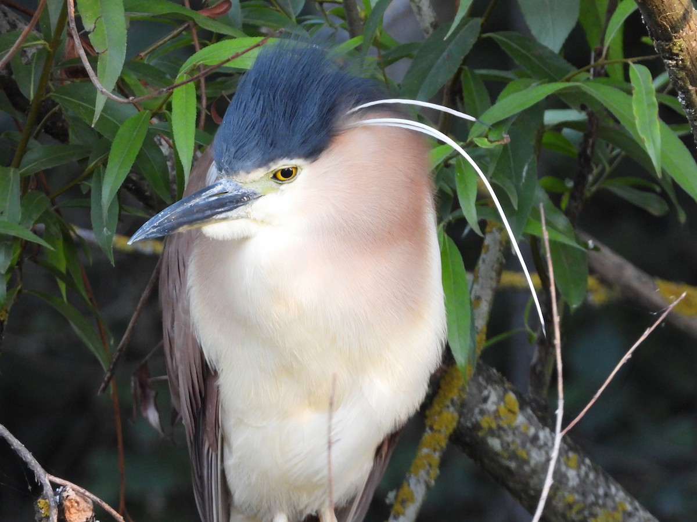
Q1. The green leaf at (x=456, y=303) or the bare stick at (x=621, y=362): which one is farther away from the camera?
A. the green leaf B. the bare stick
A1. A

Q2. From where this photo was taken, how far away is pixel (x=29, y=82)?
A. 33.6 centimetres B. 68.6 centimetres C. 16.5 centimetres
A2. B

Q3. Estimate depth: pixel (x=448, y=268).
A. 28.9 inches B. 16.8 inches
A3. A

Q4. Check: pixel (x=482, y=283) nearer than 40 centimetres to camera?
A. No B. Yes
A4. A

